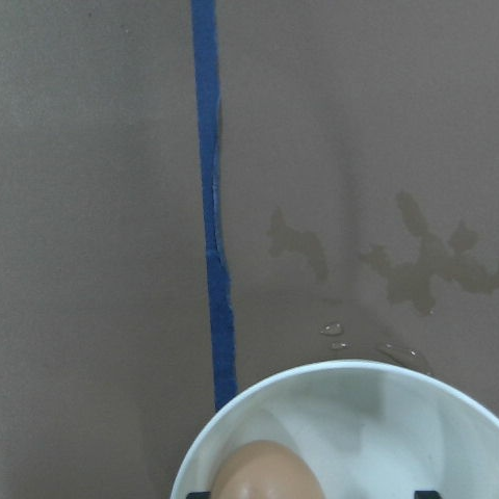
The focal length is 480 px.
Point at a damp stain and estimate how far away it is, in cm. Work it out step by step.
Location: (288, 239)
Edges: (270, 228), (327, 269)
Span in the image = √((327 − 270)² + (269 − 228)²) = 70 px
Actual span ≈ 2.8 cm
Depth = focal length × actual span / span in the image = 480 × 2.8 / 70 = 19.2 cm
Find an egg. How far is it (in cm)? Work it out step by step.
Location: (262, 470)
Edges: (218, 469), (310, 469)
Span in the image = 310 − 218 = 92 px
Actual span ≈ 3.2 cm
Depth = focal length × actual span / span in the image = 480 × 3.2 / 92 = 16.7 cm
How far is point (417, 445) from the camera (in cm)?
18.3
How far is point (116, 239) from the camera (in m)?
0.20
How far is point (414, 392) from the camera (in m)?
0.17
